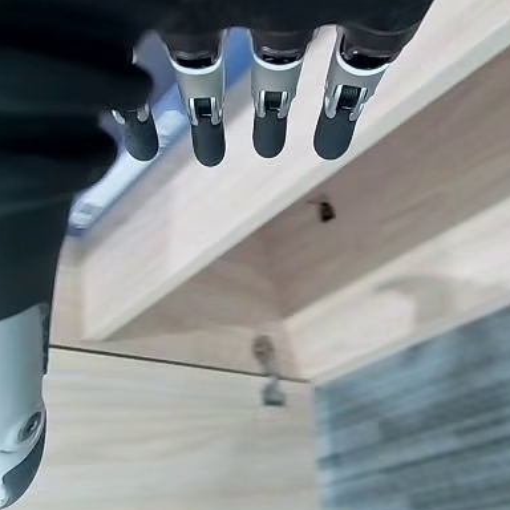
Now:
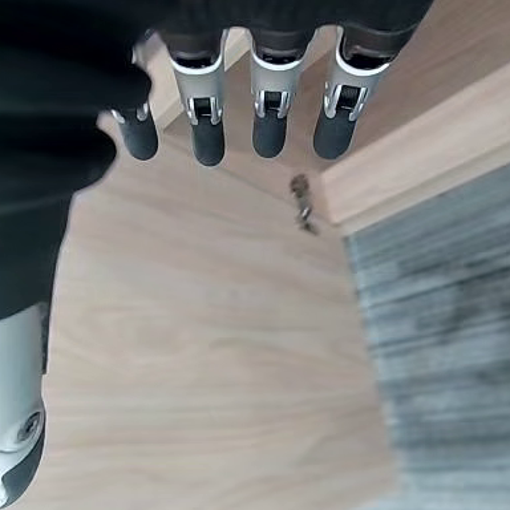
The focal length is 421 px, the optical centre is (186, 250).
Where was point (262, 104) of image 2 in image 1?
on the gripper
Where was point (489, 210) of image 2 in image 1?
[460, 371]
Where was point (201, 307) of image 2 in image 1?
out of view
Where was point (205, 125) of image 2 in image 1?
on the gripper
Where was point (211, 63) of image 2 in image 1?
on the gripper
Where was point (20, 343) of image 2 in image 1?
on the gripper
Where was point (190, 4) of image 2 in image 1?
on the gripper
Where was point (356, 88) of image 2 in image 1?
on the gripper
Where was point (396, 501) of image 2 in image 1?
out of view
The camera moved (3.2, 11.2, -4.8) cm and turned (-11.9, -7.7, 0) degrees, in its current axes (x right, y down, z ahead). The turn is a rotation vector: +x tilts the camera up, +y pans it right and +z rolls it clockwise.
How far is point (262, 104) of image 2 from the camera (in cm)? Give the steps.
Match in image 1: it moves with the camera, so can't triangulate
Depth by eye ≈ 16.9 cm
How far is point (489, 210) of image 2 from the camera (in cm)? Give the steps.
Match in image 1: (460, 371)
Lens distortion: small
With the camera's turn undone = (460, 371) rotated by (11.9, 7.7, 0) degrees = (535, 288)
Shift in y = 288 − 210 = 78 px
Pixels from centre = 288 − 250 = 38 px
Depth = (focal length × move down − pixels from centre × move ahead) / shift = (421 × 11.2 − 38 × (-4.8)) / 78 = (4715.2 − (-182.4)) / 78 = 4897.6 / 78 = 62.8 cm
